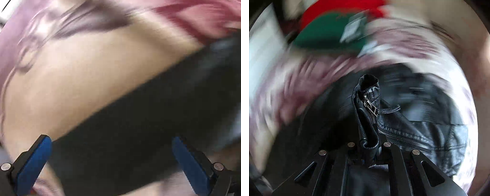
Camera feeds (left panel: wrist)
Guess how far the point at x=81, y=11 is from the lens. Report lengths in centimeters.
31 cm
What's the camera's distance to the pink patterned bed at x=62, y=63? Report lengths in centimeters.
29 cm
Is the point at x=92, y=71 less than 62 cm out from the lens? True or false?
true
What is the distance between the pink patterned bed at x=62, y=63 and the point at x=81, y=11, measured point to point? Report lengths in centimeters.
15 cm
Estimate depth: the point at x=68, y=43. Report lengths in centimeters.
30 cm
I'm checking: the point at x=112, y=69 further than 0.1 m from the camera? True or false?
true
